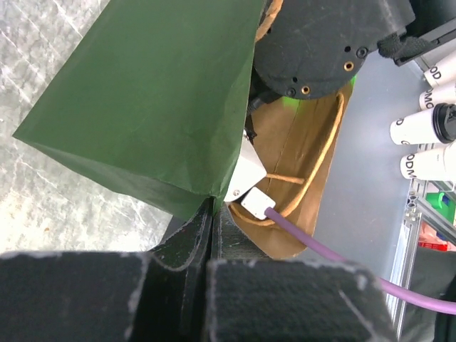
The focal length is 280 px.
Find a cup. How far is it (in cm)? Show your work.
Location: (429, 126)
Edges: (422, 111), (423, 142)
Size in the image = sqrt((423 - 422)**2 + (142 - 111)**2) = 31 px
Physical size ~ 7.1 cm
Distance = focal length * physical size / size in the image = 280 * 7.1 / 31 = 64.1 cm
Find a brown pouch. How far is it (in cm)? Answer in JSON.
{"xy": [295, 142], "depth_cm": 24.1}
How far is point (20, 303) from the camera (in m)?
0.031
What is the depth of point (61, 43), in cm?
35.4
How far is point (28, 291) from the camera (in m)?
0.031
